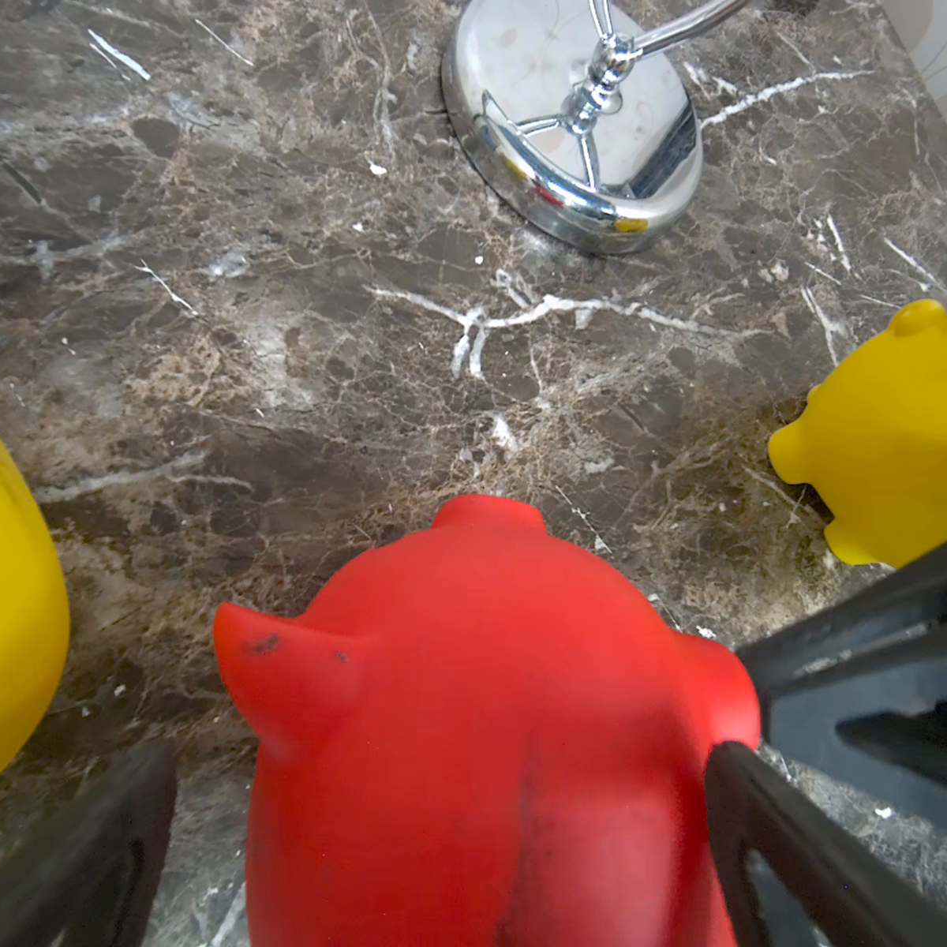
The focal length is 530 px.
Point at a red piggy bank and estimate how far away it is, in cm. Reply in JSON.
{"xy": [480, 708], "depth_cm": 8.9}
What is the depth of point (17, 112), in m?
0.185
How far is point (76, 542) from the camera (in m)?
0.157
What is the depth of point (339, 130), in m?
0.231
